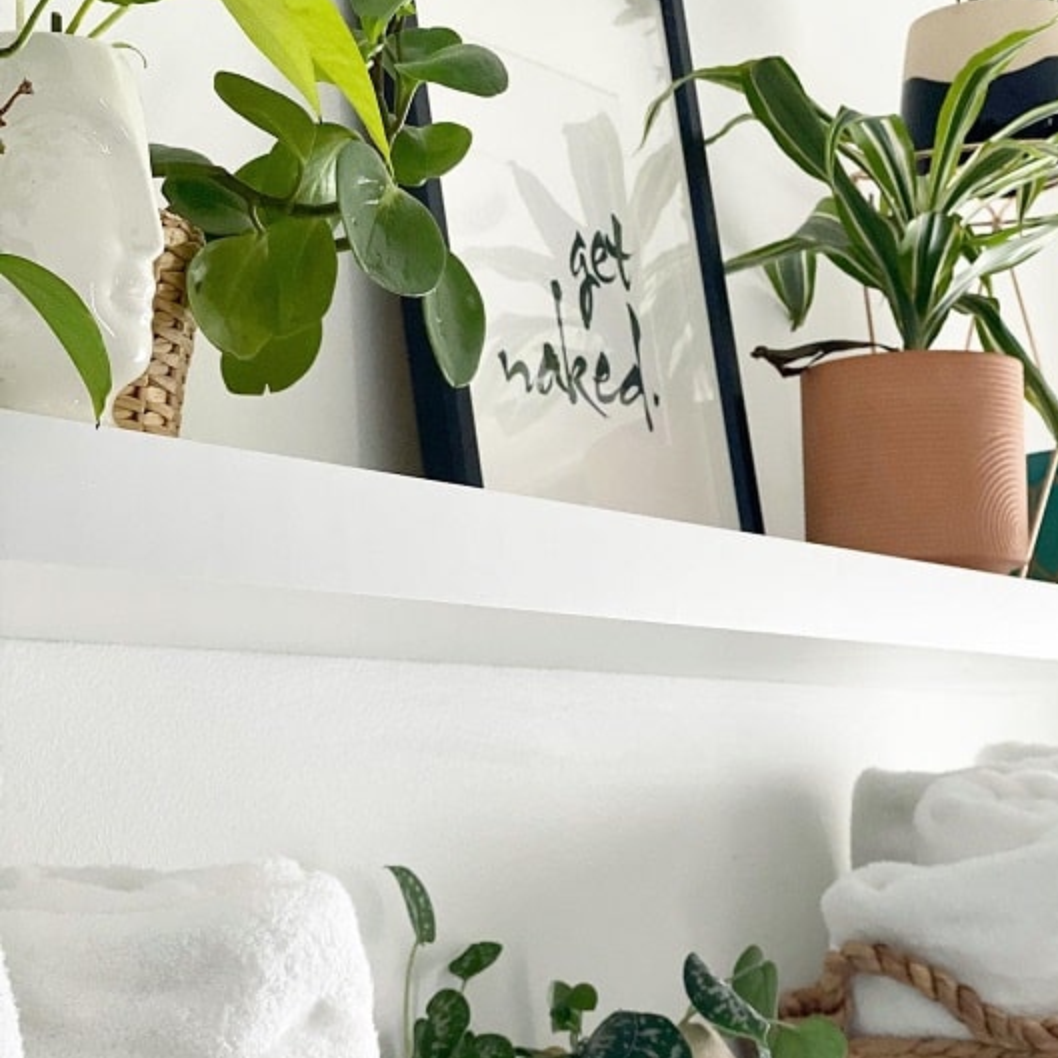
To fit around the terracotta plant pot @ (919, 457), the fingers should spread 0.13 m.
